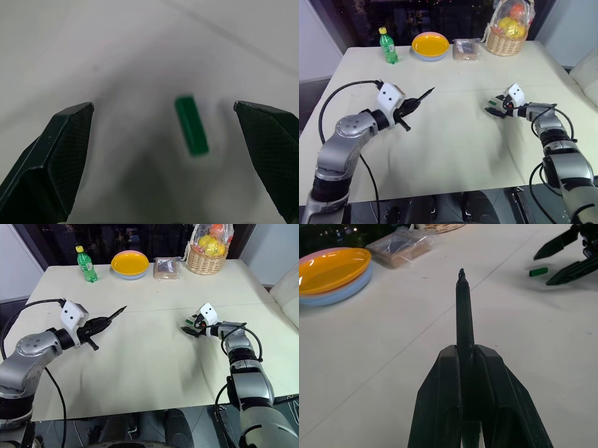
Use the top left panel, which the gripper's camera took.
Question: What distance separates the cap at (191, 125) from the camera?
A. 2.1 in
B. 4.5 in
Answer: B.

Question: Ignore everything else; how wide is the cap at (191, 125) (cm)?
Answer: 1.2 cm

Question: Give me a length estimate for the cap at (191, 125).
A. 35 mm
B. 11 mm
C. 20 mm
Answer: A.

